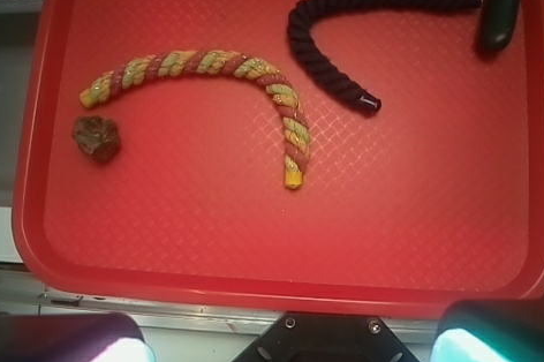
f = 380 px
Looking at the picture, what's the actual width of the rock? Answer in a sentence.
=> The span of the rock from edge to edge is 3.7 cm.
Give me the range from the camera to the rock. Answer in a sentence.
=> The range from the camera to the rock is 27.1 cm.
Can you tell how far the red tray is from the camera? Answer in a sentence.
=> The z-distance from the camera to the red tray is 28.7 cm.
